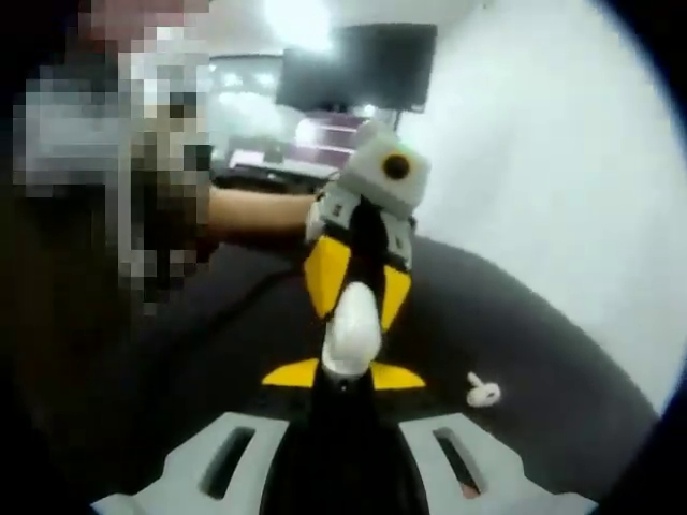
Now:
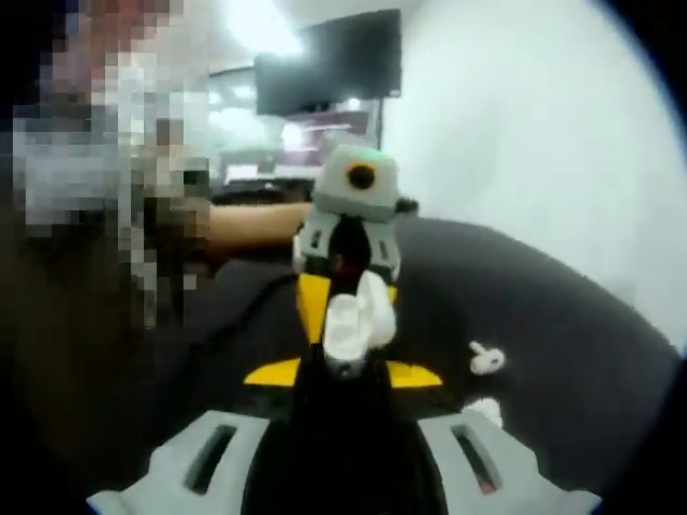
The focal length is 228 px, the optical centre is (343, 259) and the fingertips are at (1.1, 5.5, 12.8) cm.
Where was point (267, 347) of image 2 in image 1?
[262, 348]
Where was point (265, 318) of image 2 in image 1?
[261, 315]
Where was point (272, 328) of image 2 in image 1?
[265, 326]
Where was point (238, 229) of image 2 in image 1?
[240, 212]
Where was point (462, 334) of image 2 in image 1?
[461, 366]
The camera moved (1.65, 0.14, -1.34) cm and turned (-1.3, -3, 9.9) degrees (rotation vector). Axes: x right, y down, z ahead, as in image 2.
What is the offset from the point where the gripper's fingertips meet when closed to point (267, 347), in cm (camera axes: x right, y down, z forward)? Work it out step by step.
Same point in image 1: (262, 348)
Lens distortion: small
Corrected for the turn = (262, 348) rotated by (1.3, 3, -9.9) degrees = (291, 352)
Parallax in x = 291 - 267 = 24 px
Pixels from centre = 291 - 343 = -52 px
Depth = (focal length · move right - pixels from centre · move ahead) / parallax = (228 · 1.65 - (-52) · (-1.34)) / 24 = (376.2 - 69.68) / 24 = 306.52 / 24 = 12.8 cm
Right of the camera ≈ -4.7 cm
Down from the camera ≈ 5.4 cm
Offset = (right, down, depth) - fingertips = (-4.7, 5.4, 12.8) - (1.1, 5.5, 12.8) = (-5.8, -0.1, 0.0) cm
Between the fingers? no
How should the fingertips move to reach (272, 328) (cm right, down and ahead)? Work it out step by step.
Same point in image 1: (265, 326)
Lens distortion: too large to triangulate
Depth ≈ 15.6 cm
Right of the camera ≈ -5.3 cm
Down from the camera ≈ 5.1 cm
Offset = (right, down, depth) - fingertips = (-5.3, 5.1, 15.6) - (1.1, 5.5, 12.8) = (-6.4, -0.4, 2.8) cm
Between the fingers? no
